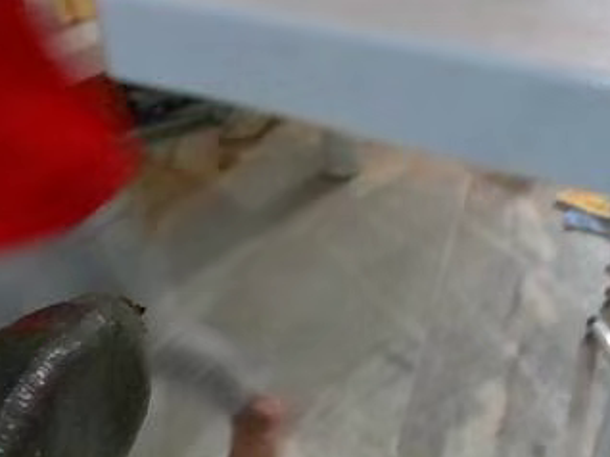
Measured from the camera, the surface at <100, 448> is 9 cm away.
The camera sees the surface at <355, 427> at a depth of 111 cm.
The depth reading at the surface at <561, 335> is 119 cm.
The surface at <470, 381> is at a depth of 114 cm.
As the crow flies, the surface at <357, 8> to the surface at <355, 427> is 90 cm.
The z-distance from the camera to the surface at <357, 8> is 29 cm.
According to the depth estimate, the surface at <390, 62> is 26 cm from the camera.
